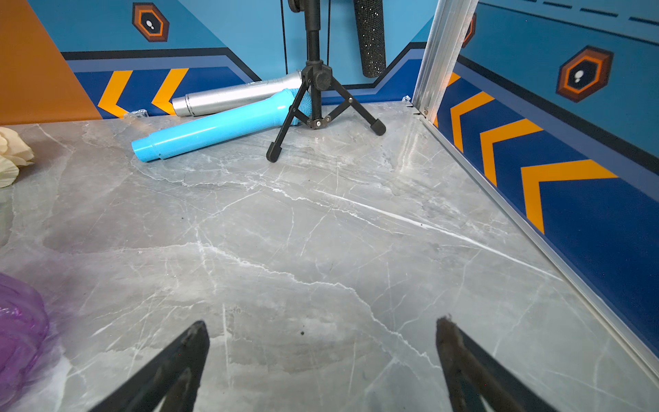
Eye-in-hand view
**Determine the left-right offset of the small tripod stand located at [313, 106] from the fingertips. (Unit: mm)**
16 millimetres to the left

**In your own frame, how far and which ways do you need to move to touch the blue microphone located at [214, 129] (mm)?**
146 millimetres to the left, 30 millimetres up and 249 millimetres forward

**Checking: how far is the silver microphone located at [235, 96] from my camera right now (mm)?**
About 376 millimetres

**distance camera the small tripod stand located at [313, 106]
(Unit: mm)**
About 334 millimetres

**How far does the silver microphone located at [235, 96] sit to either side of the jaws (mm)?**
145 millimetres to the left

